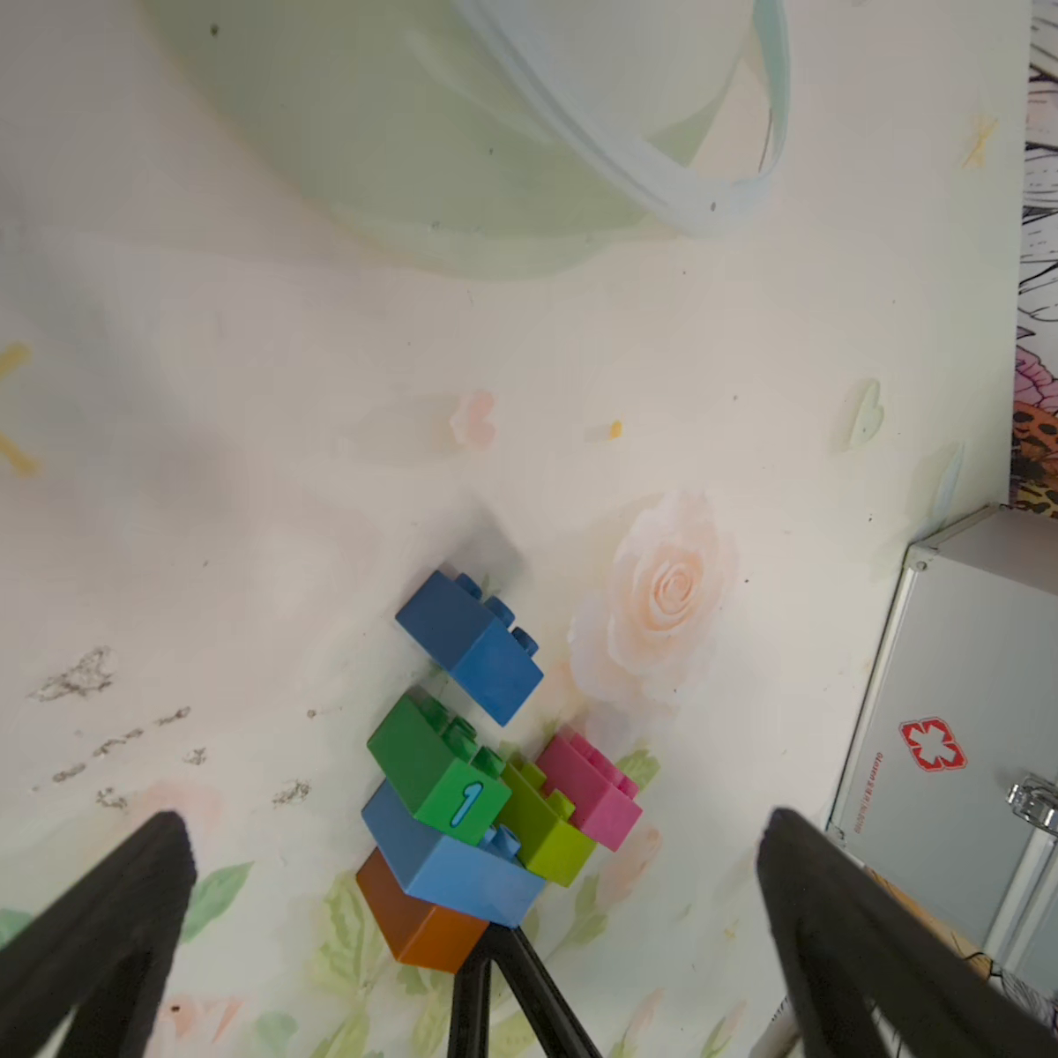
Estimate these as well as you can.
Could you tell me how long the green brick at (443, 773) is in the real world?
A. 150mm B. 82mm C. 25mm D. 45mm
D
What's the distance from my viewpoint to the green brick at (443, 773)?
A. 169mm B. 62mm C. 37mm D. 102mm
A
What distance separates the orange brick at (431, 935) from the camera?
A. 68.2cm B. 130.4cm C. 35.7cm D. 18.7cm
D
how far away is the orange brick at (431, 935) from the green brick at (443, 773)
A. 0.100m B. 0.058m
B
